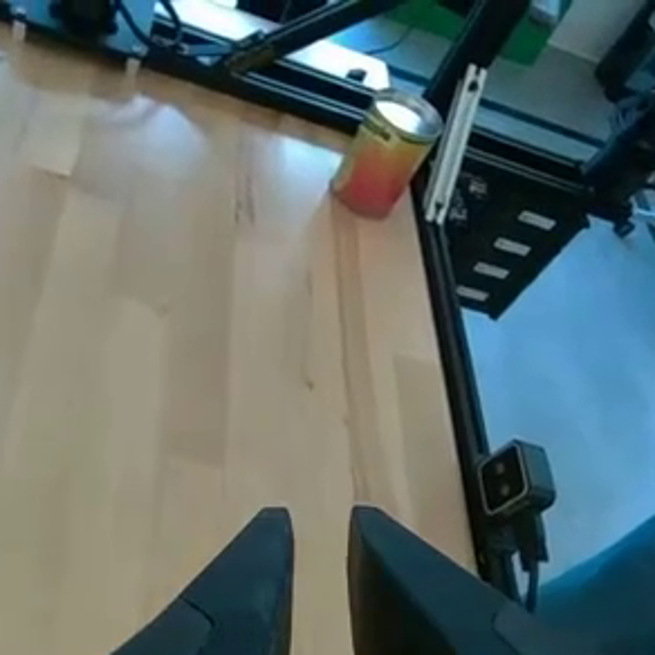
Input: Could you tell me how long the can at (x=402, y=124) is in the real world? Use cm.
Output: about 11.2 cm
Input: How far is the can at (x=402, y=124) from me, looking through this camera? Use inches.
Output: about 24.8 in
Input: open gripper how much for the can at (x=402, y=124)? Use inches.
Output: about 2.5 in
